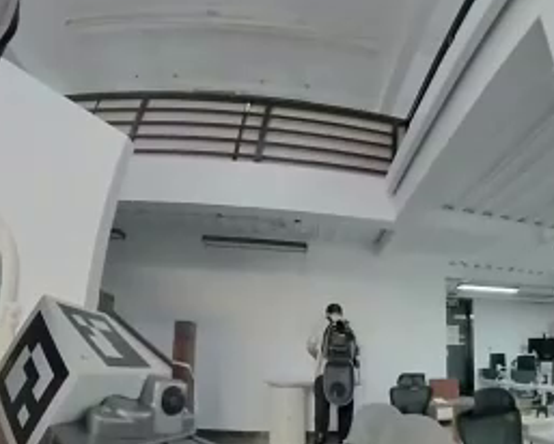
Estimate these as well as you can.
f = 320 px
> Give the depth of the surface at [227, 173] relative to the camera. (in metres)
3.54
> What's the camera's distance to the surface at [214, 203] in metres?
3.43
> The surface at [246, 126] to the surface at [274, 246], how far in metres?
1.37
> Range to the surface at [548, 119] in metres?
1.72
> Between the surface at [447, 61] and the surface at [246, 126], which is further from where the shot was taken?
surface at [246, 126]
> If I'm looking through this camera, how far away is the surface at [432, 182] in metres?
2.37
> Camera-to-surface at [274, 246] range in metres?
3.99
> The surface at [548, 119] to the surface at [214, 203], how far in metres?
2.95
